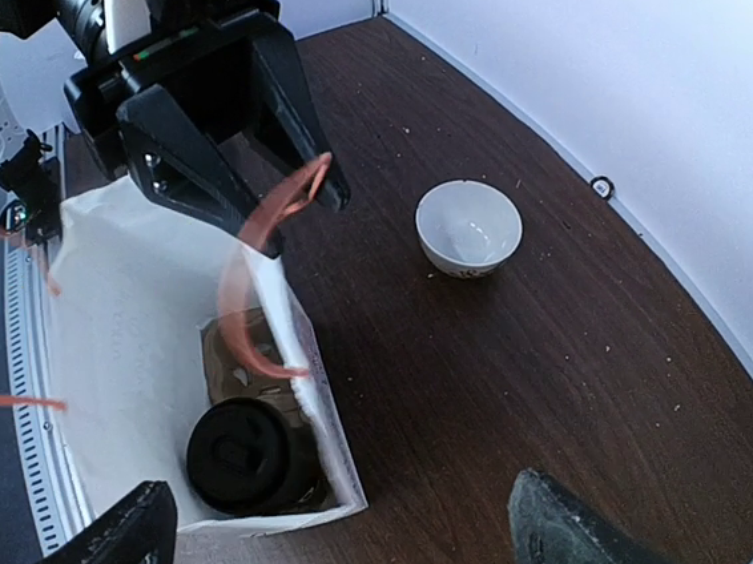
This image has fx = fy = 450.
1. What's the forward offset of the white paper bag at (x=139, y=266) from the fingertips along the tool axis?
21.7 cm
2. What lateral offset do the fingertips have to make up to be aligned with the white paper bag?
14.6 cm to the left
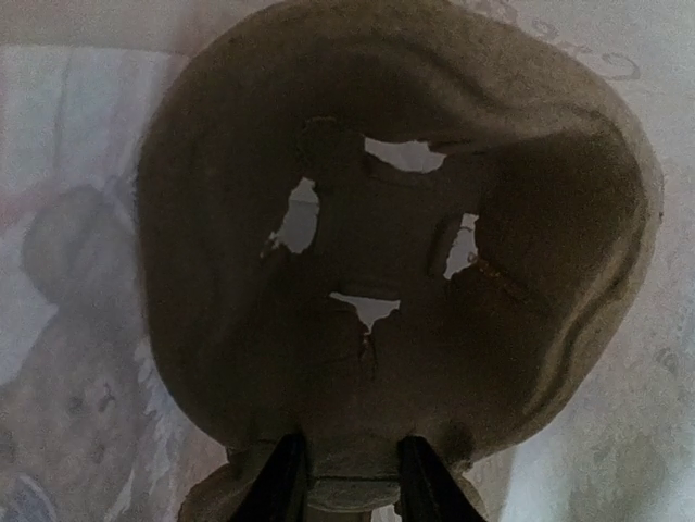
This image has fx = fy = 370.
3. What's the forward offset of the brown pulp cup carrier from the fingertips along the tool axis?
3.0 cm
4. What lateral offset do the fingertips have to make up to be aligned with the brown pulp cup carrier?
4.1 cm to the right
